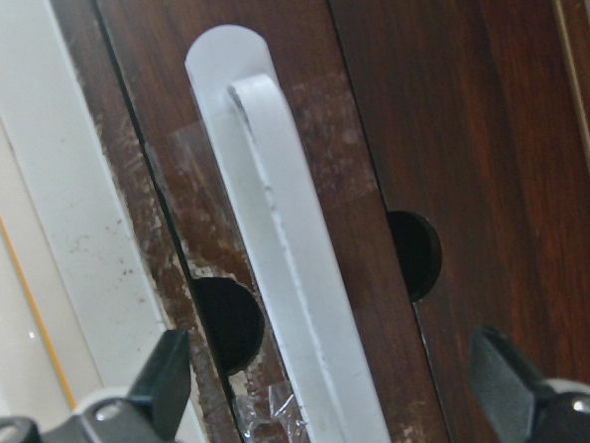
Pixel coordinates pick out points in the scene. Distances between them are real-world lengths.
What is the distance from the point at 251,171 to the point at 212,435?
0.322ft

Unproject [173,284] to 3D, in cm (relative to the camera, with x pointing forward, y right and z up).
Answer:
(16.3, -4.3, -2.2)

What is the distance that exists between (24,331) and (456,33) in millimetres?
195

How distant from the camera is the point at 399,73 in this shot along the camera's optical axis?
0.587ft

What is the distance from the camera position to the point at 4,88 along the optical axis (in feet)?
0.497

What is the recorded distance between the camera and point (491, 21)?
7.32 inches

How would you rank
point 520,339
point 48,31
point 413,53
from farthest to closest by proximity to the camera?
point 520,339 → point 413,53 → point 48,31

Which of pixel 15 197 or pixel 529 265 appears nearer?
pixel 15 197

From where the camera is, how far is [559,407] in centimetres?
9.6

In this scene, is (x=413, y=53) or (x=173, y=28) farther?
(x=413, y=53)

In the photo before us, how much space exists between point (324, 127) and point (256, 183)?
1.43 inches

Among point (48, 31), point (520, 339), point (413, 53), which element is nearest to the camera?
point (48, 31)

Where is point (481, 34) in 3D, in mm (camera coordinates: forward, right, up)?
(185, 75, 75)

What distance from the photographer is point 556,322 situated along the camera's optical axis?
0.204 m

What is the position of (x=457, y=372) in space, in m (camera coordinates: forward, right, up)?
(0.195, 0.068, -0.063)

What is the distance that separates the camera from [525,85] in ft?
0.629

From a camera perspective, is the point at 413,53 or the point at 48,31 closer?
the point at 48,31

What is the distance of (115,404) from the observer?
0.318 ft

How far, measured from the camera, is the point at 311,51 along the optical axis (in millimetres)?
170

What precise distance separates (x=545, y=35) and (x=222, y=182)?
14.7 centimetres

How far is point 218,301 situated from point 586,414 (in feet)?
0.380

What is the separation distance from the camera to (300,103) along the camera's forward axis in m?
0.170

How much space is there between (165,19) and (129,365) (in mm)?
122
